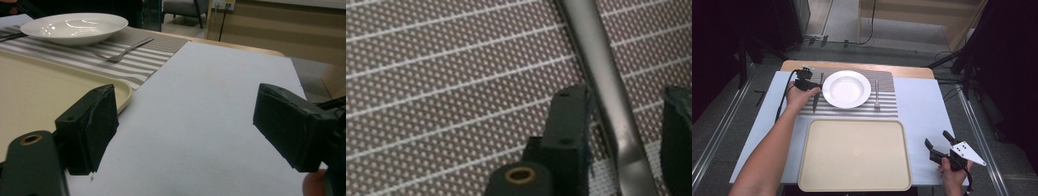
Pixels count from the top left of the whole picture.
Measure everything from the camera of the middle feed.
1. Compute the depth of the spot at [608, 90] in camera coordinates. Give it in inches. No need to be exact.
Approx. 5 in
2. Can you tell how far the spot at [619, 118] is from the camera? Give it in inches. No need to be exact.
Approx. 5 in
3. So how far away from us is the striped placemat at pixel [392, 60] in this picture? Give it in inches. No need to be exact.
Approx. 5 in
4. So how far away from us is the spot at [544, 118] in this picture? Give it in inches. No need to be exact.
Approx. 5 in
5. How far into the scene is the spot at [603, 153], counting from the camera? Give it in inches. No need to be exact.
Approx. 5 in
